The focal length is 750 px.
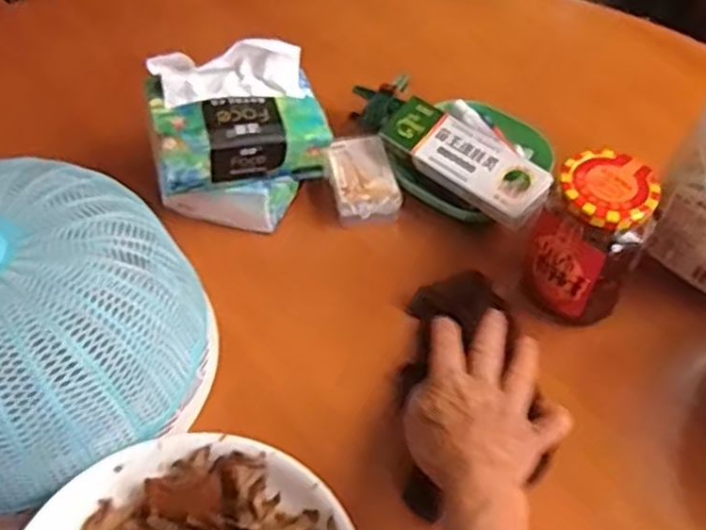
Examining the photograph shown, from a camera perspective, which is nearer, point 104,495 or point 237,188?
point 104,495

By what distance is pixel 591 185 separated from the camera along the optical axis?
0.497 meters

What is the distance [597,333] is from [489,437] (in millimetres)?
168

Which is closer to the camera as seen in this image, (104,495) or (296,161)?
(104,495)

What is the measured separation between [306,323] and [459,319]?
0.115 m

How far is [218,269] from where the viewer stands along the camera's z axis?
59.4cm

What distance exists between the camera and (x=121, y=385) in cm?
47.8

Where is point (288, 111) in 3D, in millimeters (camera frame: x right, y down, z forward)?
(-50, -119, 586)

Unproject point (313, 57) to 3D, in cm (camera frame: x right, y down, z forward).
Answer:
(-4.3, -22.4, 81.3)

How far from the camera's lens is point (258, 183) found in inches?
23.47

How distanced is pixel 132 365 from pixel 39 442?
0.070 m

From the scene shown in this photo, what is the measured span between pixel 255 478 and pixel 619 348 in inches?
11.13

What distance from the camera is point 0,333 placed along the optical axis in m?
0.449

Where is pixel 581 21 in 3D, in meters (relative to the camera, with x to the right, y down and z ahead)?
(0.243, -0.259, 0.801)

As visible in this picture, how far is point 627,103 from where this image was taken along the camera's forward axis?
747mm

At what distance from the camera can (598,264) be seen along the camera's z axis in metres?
0.513

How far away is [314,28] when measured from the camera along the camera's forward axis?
82.2cm

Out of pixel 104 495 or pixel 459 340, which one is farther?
pixel 459 340

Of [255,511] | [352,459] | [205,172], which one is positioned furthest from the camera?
[205,172]

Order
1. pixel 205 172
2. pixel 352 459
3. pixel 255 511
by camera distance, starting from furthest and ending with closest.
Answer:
pixel 205 172, pixel 352 459, pixel 255 511

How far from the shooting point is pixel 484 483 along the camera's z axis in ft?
1.323

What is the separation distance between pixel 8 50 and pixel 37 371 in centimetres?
47.3

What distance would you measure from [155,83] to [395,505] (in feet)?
1.187
